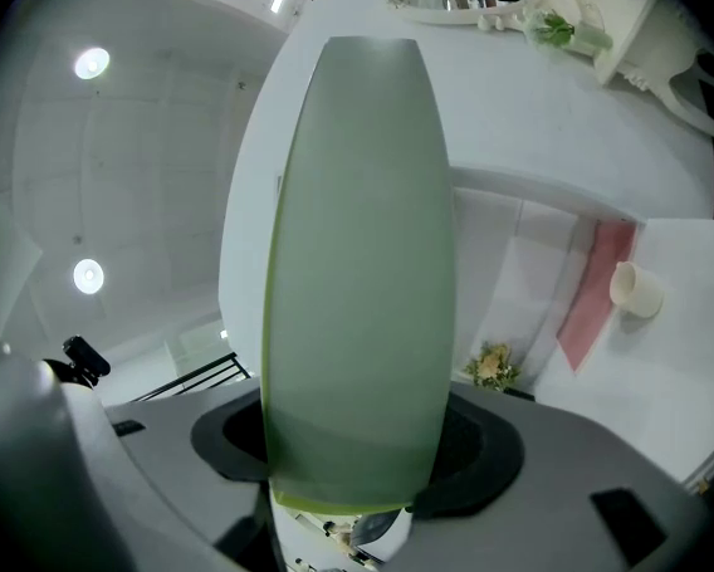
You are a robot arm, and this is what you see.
whether point <373, 404> is farther from the viewer than point <500, 313>
(1) Yes
(2) No
2

camera to point <518, 210> distance pls
(1) 66.5cm
(2) 130.8cm
(3) 93.3cm
(4) 47.4cm
4

please estimate depth for point <233, 234>
(1) 80.8cm
(2) 23.5cm
(3) 43.6cm
(4) 149.8cm
4

How far does the camera sit from point <464, 263>?
(1) 14.2cm
(2) 23.1cm
(3) 37.7cm
(4) 61.4cm
4

What distance separates point <225, 128> from the camera?
(1) 336.3cm
(2) 794.7cm
(3) 516.9cm
(4) 218.7cm
4

